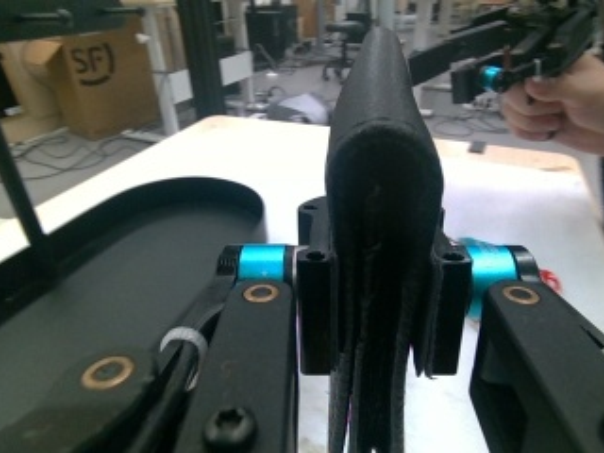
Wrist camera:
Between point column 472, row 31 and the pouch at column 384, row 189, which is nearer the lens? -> The pouch at column 384, row 189
